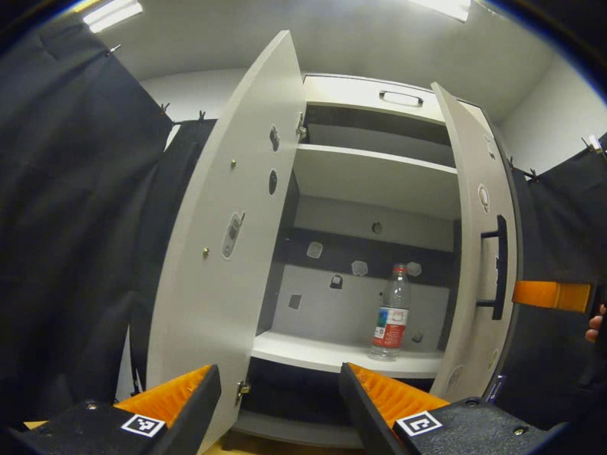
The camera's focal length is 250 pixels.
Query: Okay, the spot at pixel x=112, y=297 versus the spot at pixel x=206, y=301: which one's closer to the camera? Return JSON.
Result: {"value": "spot at pixel x=206, y=301"}
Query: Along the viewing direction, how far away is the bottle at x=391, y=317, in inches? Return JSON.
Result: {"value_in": 17.9}
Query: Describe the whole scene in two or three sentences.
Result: A tall white cabinet stands with its doors open, and a clear plastic bottle with a red cap sits on one of its shelves. Dark cloth hangs on both sides, and black gripper parts with orange fingers reach in from the bottom of the view. Part of a hand and another orange piece can be seen at the right edge.
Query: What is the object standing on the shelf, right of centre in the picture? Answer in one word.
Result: Bottle
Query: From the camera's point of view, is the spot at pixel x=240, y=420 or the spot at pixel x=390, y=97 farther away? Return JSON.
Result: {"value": "spot at pixel x=390, y=97"}
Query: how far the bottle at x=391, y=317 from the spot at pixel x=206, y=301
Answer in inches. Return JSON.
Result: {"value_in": 15.3}
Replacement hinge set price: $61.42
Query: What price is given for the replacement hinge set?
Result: $61.42
